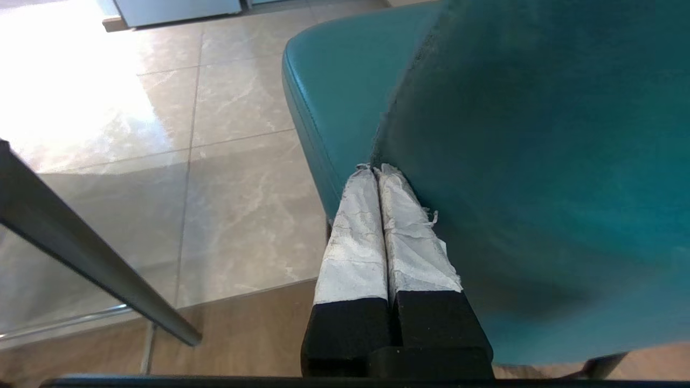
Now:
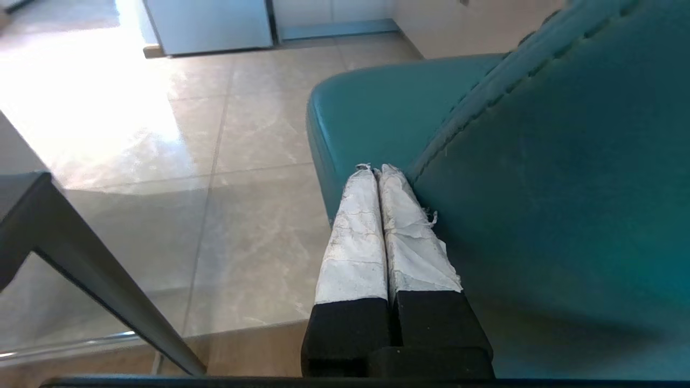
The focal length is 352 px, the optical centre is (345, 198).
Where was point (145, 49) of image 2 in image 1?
[105, 22]
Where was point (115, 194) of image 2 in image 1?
[92, 175]
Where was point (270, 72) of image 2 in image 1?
[242, 39]
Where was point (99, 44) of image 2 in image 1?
[54, 19]
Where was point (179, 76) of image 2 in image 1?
[146, 49]
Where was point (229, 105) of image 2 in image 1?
[201, 76]
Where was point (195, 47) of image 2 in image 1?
[160, 17]
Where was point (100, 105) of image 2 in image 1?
[64, 85]
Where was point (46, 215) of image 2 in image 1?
[10, 185]
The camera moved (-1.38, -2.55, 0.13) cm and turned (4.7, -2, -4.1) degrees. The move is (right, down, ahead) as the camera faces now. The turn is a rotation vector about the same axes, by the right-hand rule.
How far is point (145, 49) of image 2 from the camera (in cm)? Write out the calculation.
Same point in image 1: (105, 22)
Lens distortion: small
Corrected for the turn = (105, 22) rotated by (-4.7, 2, 4.1) degrees = (142, 45)
Parallax in y = 45 - 49 = -4 px, too small to triangulate
Estimated depth ≈ 192.6 cm
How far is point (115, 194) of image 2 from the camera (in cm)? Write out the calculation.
Same point in image 1: (92, 175)
Lens distortion: small
Corrected for the turn = (92, 175) rotated by (-4.7, 2, 4.1) degrees = (112, 187)
Parallax in y = 187 - 194 = -7 px, too small to triangulate
Estimated depth ≈ 118.5 cm
